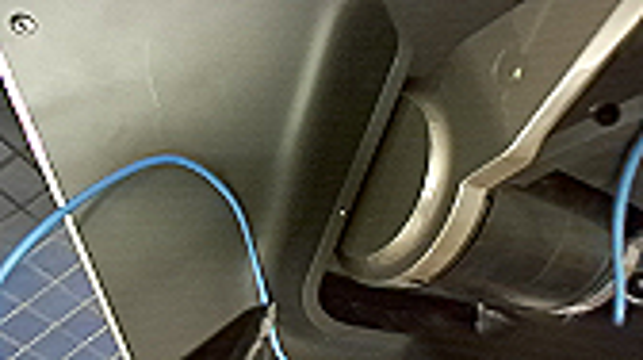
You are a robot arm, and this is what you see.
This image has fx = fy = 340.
the spot at pixel x=376, y=78 depth (from camera) ... 7.7 inches.
the spot at pixel x=503, y=185 distance from viewpoint ... 6.4 inches.
line length the spot at pixel x=166, y=55 to the spot at pixel x=579, y=304 ... 11.5 inches.
camera depth of the spot at pixel x=135, y=21 ... 7.0 inches.
the spot at pixel x=166, y=55 depth estimate ... 7.3 inches.
